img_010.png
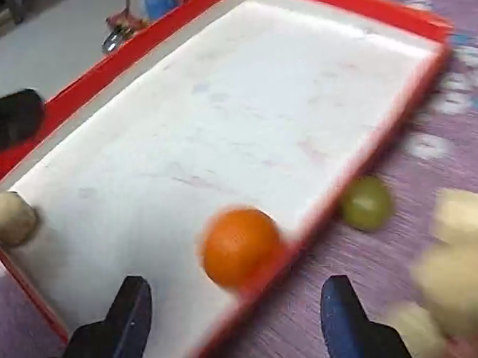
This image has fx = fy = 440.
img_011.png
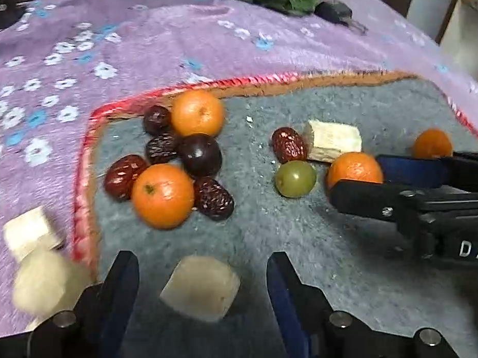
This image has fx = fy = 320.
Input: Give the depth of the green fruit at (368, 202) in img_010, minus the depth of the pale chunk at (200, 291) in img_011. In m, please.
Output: 0.065
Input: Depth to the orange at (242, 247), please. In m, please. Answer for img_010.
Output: 0.175
